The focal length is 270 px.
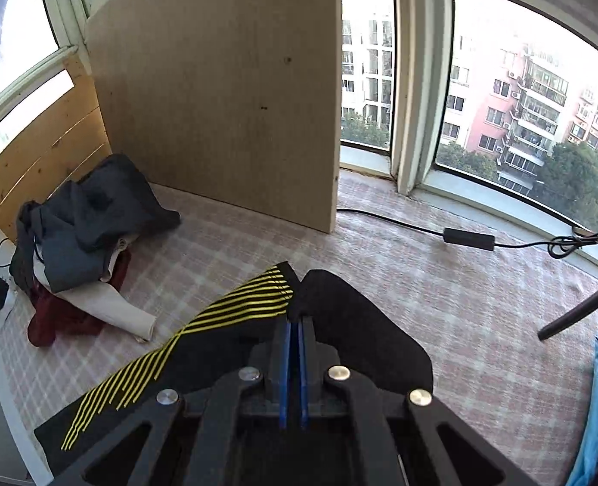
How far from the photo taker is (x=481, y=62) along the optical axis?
0.677 feet

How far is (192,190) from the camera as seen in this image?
0.404 m

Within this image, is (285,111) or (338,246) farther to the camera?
(338,246)

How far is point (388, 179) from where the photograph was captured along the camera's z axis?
37.5cm

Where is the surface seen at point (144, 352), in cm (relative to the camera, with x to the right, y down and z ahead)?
(-18.7, 13.1, 26.1)

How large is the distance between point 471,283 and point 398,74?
259 mm

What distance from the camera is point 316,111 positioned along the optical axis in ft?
0.759

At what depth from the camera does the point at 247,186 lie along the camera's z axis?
1.109 feet

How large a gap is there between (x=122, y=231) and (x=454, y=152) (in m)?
0.468

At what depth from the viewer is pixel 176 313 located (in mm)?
290

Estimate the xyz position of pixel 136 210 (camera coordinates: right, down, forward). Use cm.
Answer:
(-21.5, -4.5, 30.3)

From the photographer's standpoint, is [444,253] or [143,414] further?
[444,253]

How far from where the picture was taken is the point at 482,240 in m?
0.255

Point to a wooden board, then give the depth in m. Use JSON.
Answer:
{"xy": [224, 94], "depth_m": 0.257}

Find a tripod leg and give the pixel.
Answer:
(586, 305)

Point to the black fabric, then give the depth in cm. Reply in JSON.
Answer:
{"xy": [358, 323], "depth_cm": 15.0}

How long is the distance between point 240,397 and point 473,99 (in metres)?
0.385

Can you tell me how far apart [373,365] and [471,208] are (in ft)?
1.017

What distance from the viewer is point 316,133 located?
247 millimetres
